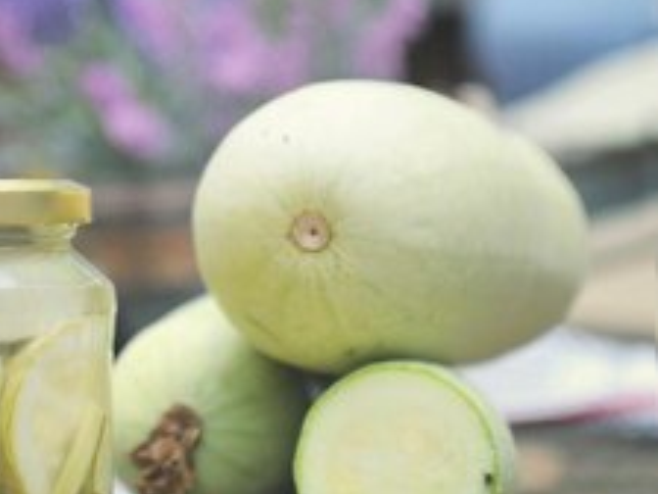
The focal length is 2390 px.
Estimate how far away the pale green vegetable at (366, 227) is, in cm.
83.7
